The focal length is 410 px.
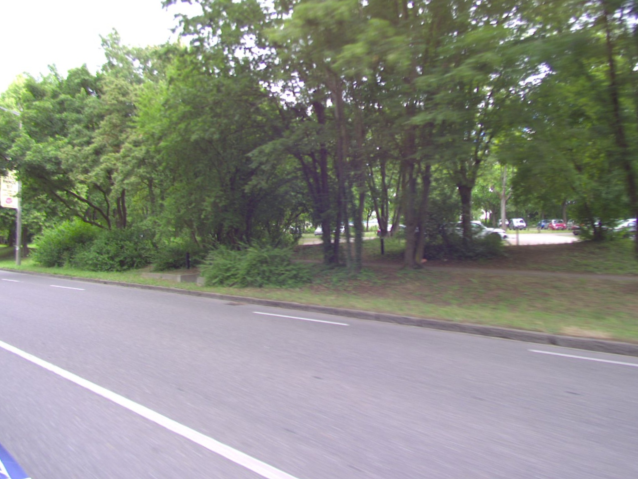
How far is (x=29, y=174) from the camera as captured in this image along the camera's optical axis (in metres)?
22.7

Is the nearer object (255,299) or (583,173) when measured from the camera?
(255,299)

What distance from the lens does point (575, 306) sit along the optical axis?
28.6ft

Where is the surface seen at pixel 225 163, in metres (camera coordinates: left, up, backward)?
(3.73, 2.96, -16.56)

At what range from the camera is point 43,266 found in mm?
27584

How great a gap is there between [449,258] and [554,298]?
946cm

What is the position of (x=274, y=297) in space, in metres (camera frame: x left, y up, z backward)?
(1.29, -1.63, -11.90)

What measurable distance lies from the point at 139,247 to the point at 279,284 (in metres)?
12.8

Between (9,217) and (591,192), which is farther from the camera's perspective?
(9,217)

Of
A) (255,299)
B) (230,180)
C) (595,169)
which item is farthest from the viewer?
(595,169)

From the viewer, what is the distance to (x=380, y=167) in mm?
17226

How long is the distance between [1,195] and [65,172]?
1793 cm

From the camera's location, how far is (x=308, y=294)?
11.9 meters

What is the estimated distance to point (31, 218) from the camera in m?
35.7

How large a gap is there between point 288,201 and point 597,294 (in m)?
11.6

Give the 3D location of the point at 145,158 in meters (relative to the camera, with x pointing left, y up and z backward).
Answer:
(6.89, 3.13, -16.33)

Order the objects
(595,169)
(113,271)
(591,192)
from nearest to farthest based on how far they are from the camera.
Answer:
(591,192)
(595,169)
(113,271)

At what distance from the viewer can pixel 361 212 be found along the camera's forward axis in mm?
13295

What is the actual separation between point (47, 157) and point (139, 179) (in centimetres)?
820

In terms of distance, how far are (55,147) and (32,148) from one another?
3.45 ft

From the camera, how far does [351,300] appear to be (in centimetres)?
1115

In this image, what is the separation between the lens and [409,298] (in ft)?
36.2
